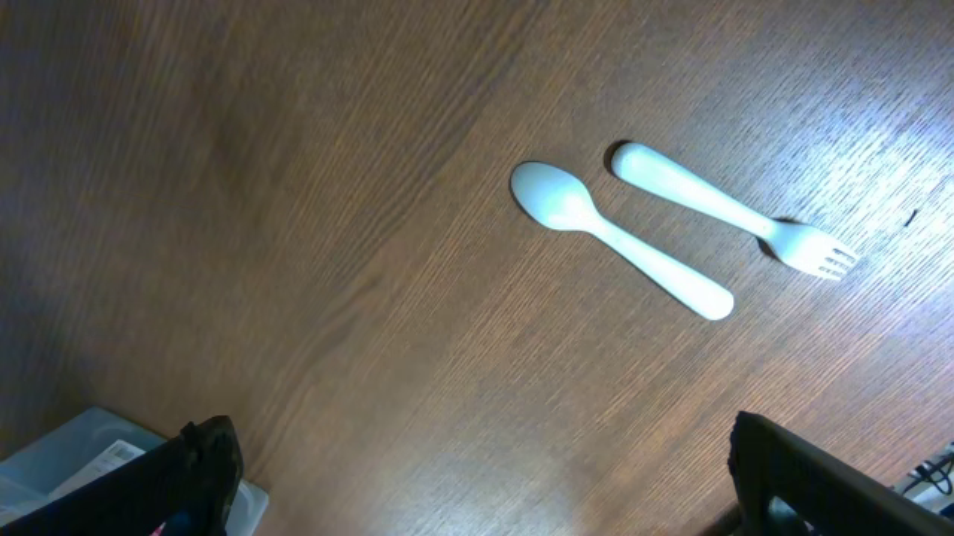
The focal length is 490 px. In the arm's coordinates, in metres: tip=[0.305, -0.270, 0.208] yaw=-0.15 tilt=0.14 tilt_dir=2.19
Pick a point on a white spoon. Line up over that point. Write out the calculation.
White spoon: pixel (552, 194)
Going straight down, the gripper lands at: (509, 210)
Error right in the picture ≈ 0.025 m
Error up in the picture ≈ 0.013 m
Picture right, in the arm's axes = (cos(yaw), sin(yaw)) = (cos(-0.15), sin(-0.15)) = (0.989, -0.149)
Picture up, in the arm's axes = (-sin(yaw), cos(yaw)) = (0.149, 0.989)
Move = error right * picture right + error up * picture up = 0.025 * (0.989, -0.149) + 0.013 * (0.149, 0.989) = (0.027, 0.009) m
New position = tip + move = (0.305, -0.270) + (0.027, 0.009) = (0.332, -0.261) m
Distance to move = sqrt(0.027^2 + 0.009^2) = 0.028 m
Lined up to begin with (within 0.02 m)? 0.028 >= 0.02, so no
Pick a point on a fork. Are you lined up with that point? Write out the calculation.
Fork: pixel (810, 250)
Going straight down, the gripper lands at: (509, 210)
Error right in the picture ≈ 0.175 m
Error up in the picture ≈ -0.016 m
Picture right, in the arm's axes = (cos(yaw), sin(yaw)) = (cos(-0.15), sin(-0.15)) = (0.989, -0.149)
Picture up, in the arm's axes = (-sin(yaw), cos(yaw)) = (0.149, 0.989)
Move = error right * picture right + error up * picture up = 0.175 * (0.989, -0.149) + (-0.016) * (0.149, 0.989) = (0.171, -0.042) m
New position = tip + move = (0.305, -0.270) + (0.171, -0.042) = (0.476, -0.312) m
Distance to move = sqrt(0.171^2 + (-0.042)^2) = 0.176 m
Lined up (within 0.02 m)? 0.176 >= 0.02, so no
